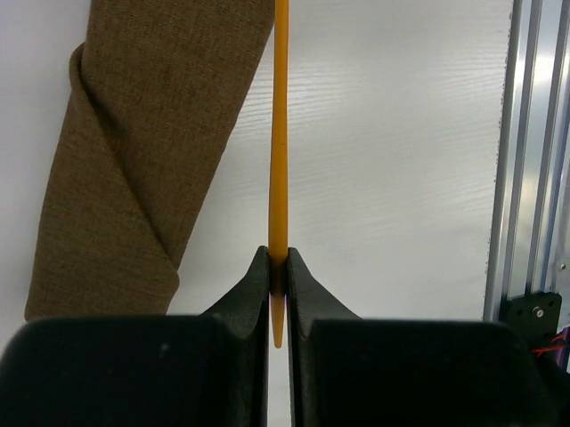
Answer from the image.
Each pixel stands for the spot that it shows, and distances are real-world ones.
Euclidean the spot at pixel (528, 181)–the spot at pixel (76, 156):
37 cm
depth of the spot at pixel (402, 277):
32 cm
depth reading for the spot at pixel (7, 172):
21 cm
the spot at pixel (33, 145) ↔ the spot at pixel (354, 47) distance:
22 cm
straight-line distance the spot at pixel (7, 172) to the spot at pixel (269, 61):
18 cm
